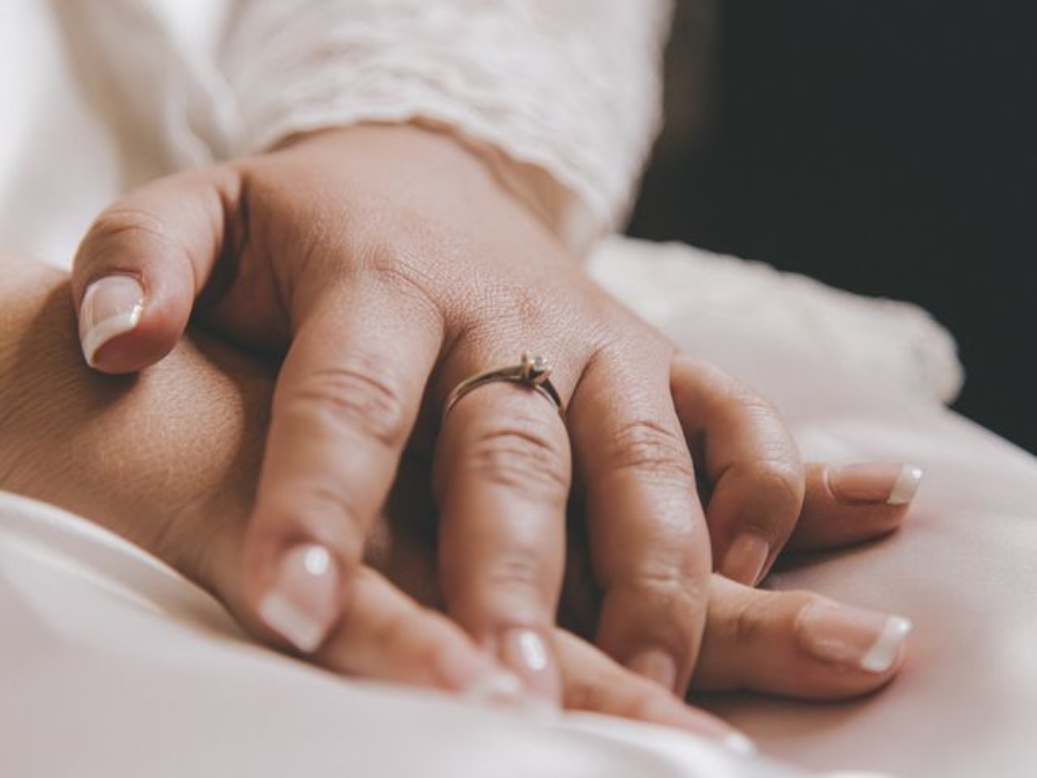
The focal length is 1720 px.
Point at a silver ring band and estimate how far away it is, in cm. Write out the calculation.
Position in the image: (512, 375)
Endpoints: (454, 388), (550, 378)
Size in the image = √((550 − 454)² + (388 − 378)²) = 97 px
True size ≈ 1.5 cm
Depth = focal length × true size ÷ size in the image = 1720 × 1.5 ÷ 97 = 26.6 cm
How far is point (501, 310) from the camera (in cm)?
28.8
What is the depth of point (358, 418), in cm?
24.3
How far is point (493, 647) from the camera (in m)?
0.23
